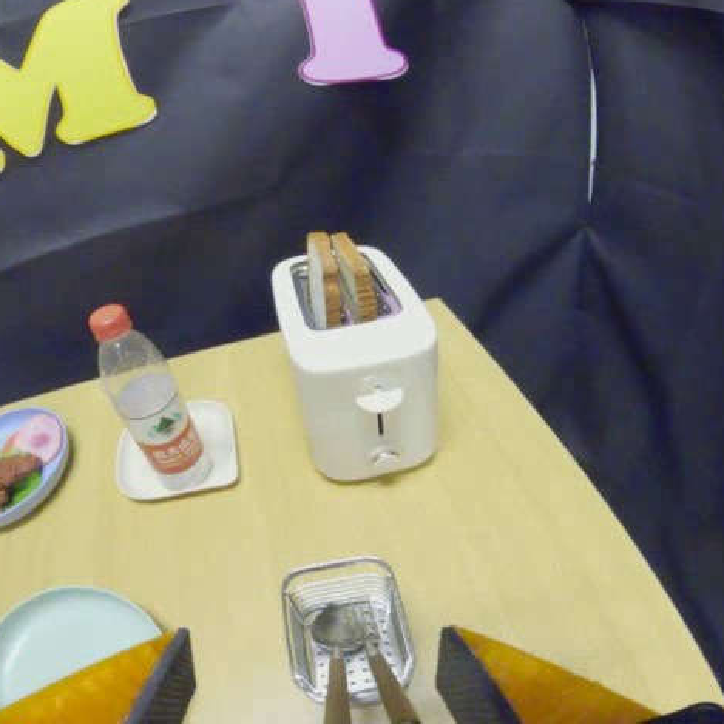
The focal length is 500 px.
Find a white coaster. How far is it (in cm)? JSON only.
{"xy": [141, 487], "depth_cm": 50.4}
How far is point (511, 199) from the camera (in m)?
0.715
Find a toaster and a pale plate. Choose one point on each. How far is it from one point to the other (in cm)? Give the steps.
Toaster: at (368, 363), depth ≈ 37.1 cm
Pale plate: at (73, 625), depth ≈ 37.7 cm
Difference across the image ≈ 36.8 cm
Depth difference = 37.7 − 37.1 = 0.6 cm
Distance = √(difference across the image² + depth difference²) = √(36.8² + 0.6²) = 36.8 cm
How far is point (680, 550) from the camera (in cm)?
73.3
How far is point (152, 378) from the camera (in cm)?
39.9
